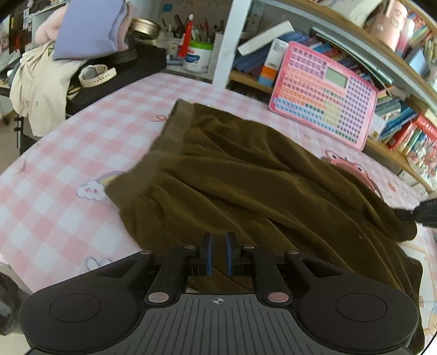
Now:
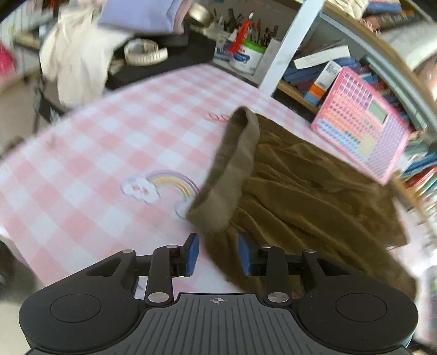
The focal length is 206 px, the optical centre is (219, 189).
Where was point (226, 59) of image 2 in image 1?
[180, 64]
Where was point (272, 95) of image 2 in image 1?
[227, 88]
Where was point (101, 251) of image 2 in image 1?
[60, 245]
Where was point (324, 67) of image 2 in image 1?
[270, 46]
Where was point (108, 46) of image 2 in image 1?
[64, 76]
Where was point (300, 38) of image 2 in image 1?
[240, 26]
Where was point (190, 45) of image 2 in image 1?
[139, 58]
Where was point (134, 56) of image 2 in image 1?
[87, 81]
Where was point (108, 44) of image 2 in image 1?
[64, 74]
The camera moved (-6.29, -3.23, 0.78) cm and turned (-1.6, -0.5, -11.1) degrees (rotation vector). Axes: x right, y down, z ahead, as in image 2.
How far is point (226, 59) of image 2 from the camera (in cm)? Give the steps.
Match in image 1: (180, 64)
Lens distortion: too large to triangulate
Estimated depth ≈ 53.5 cm
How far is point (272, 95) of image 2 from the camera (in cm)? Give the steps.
Match in image 1: (227, 88)
Lens distortion: too large to triangulate
Estimated depth ≈ 52.0 cm
